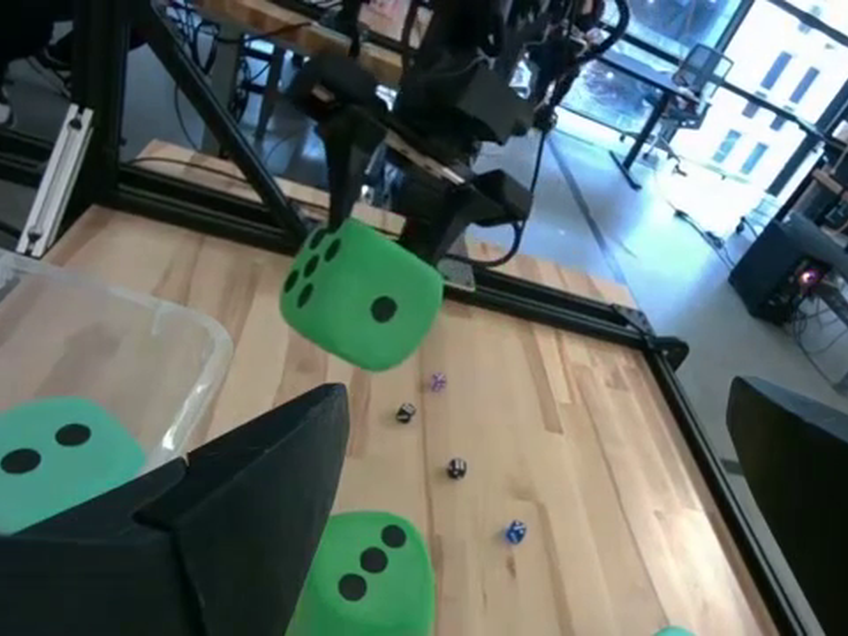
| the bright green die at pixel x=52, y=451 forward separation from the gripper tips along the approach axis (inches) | 6.8 |
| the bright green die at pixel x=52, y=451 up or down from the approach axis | down |
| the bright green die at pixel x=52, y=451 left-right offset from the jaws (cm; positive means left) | +25.8 |
